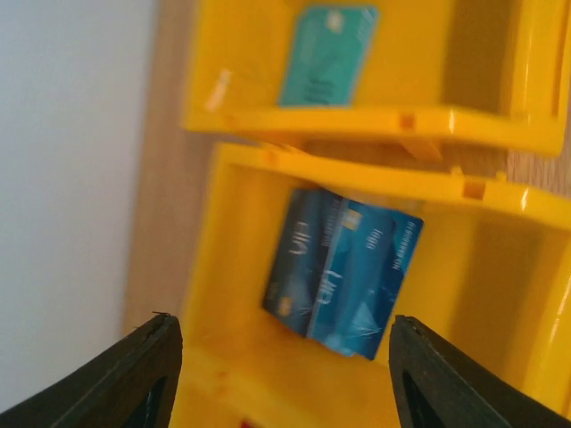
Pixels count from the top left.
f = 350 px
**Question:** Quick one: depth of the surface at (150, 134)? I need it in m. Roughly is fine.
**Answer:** 0.33 m.

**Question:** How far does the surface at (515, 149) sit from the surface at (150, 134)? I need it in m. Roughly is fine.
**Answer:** 0.29 m.

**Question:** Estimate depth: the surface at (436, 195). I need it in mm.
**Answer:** 130 mm.

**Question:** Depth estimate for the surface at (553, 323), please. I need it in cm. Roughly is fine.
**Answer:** 13 cm.

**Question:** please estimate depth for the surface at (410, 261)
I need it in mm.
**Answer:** 192 mm.

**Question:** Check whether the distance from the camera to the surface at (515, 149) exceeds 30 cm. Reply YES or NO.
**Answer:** NO.

